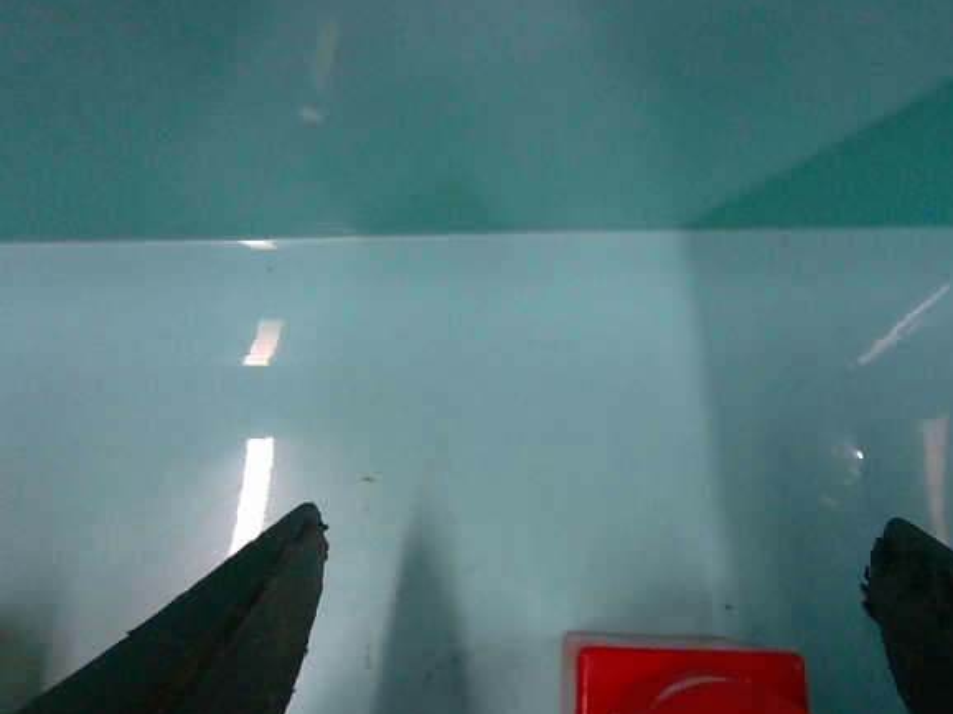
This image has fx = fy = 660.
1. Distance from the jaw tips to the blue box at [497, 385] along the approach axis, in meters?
Roughly 0.041 m.
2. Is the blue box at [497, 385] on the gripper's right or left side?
Left.
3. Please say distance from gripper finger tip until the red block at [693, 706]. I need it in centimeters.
Roughly 3.4 cm.
